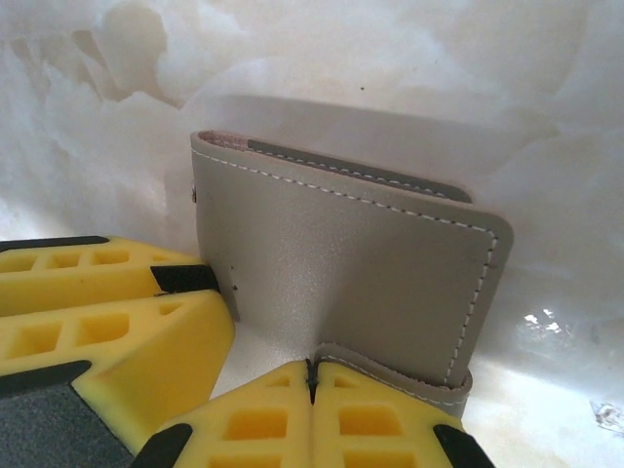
- How far off is the broad panel @ 351,253 from whoever took this picture?
A) 6.9 in B) 4.7 in C) 3.3 in
- C)
- Give me the depth of the surface at 414,394.
A) 3.3 in B) 1.7 in
- A)
- How far is the surface at 466,355 from where the picture was taken?
A) 5.6 in B) 3.1 in
- B)
- Give an estimate of the distance between the broad panel @ 351,253 and the surface at 588,269.
A) 3.1 in B) 1.9 in
- B)
- The surface at 80,322 — depth?
A) 3.3 in B) 6.5 in
- A)
- For this image, determine the depth of the surface at 110,33.
A) 9.8 in B) 6.6 in C) 4.5 in
- C)
- distance camera the surface at 588,269
A) 3.1 in B) 1.5 in
- A)
- Estimate how far from the lens the surface at 293,393 is.
A) 1.0 in B) 2.9 in C) 1.7 in D) 0.6 in
- B)
